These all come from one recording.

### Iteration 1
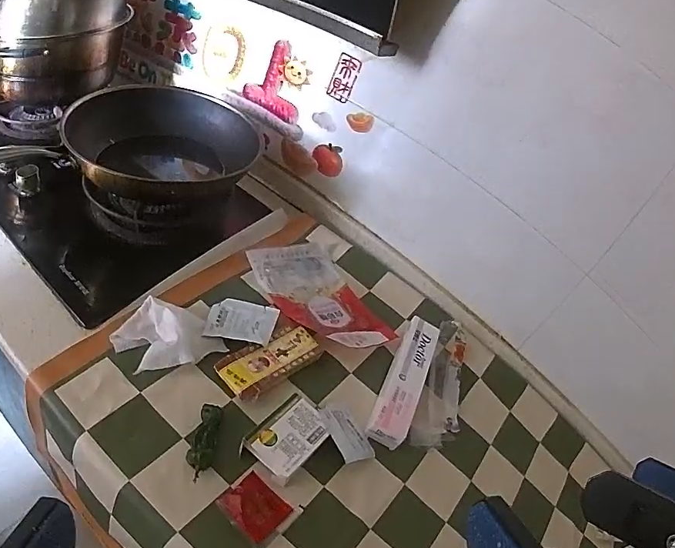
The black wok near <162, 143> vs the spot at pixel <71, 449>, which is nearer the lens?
The closer one is the spot at pixel <71, 449>.
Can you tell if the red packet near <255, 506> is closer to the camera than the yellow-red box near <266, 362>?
Yes

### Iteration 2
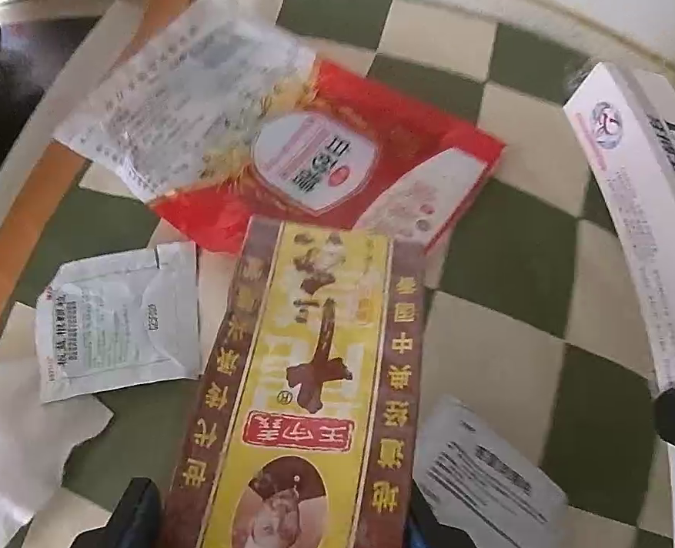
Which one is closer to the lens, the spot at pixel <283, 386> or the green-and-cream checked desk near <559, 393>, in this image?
The spot at pixel <283, 386> is closer to the camera.
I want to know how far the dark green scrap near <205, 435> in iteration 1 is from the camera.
The camera is 0.48 meters from the dark green scrap near <205, 435> in iteration 1.

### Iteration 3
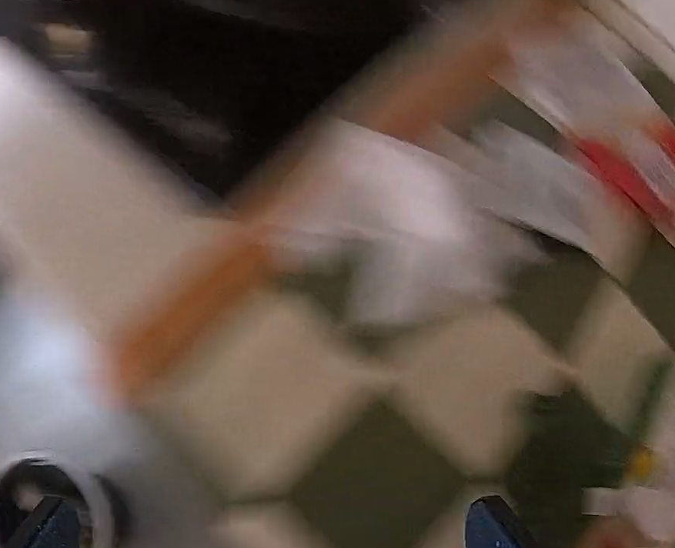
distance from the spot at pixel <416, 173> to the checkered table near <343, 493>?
Close to 0.18 meters.
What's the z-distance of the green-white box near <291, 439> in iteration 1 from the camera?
About 0.52 meters from the camera.

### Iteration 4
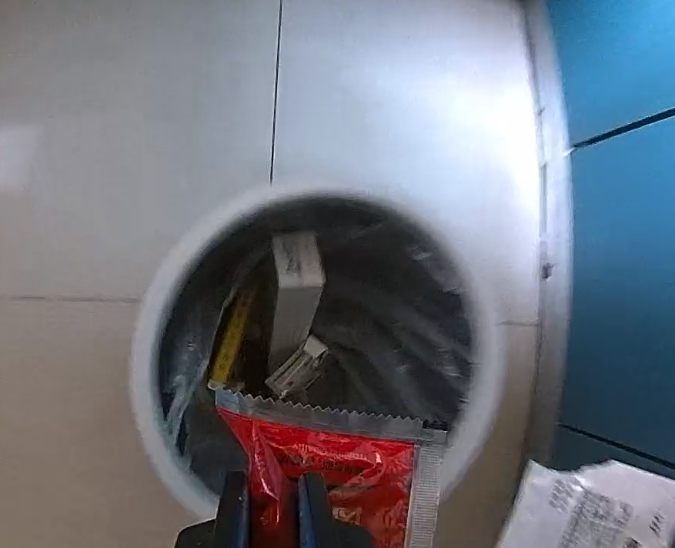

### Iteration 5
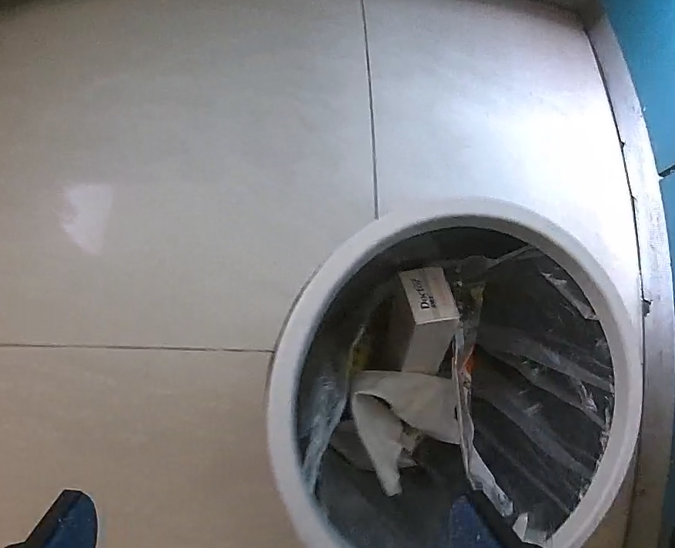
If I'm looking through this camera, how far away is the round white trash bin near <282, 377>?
0.25 meters or so.
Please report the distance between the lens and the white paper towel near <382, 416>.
Maybe 0.34 meters.
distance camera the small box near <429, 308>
0.34 meters, roughly.
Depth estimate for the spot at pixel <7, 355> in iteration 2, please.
Around 0.24 meters.
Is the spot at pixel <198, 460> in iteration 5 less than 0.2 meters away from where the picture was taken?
No
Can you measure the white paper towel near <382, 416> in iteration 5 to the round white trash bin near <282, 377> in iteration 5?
Close to 0.13 meters.
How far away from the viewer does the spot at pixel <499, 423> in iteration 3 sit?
Somewhere near 0.23 meters.
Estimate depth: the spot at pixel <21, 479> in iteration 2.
Looks like 0.21 meters.
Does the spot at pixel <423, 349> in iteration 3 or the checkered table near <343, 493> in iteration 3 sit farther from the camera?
The spot at pixel <423, 349> in iteration 3, by depth.
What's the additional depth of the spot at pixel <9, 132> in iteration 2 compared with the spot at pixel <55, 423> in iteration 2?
My estimate is 0.08 meters.
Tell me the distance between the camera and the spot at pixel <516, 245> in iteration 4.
It's about 0.62 meters away.
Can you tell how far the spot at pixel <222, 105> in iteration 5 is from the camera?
The depth is 0.55 meters.
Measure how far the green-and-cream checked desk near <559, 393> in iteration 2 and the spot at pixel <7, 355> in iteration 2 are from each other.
Straight line: 0.35 meters.
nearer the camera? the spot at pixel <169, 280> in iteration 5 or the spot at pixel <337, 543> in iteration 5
The spot at pixel <337, 543> in iteration 5, I think.
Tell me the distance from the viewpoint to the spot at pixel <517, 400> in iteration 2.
About 0.24 meters.
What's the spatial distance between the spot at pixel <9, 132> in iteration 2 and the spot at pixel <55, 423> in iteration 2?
My estimate is 0.25 meters.
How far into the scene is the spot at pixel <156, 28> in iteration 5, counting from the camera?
The spot at pixel <156, 28> in iteration 5 sits about 0.57 meters away.
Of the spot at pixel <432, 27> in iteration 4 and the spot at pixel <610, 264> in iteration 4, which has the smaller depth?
It's the spot at pixel <610, 264> in iteration 4.
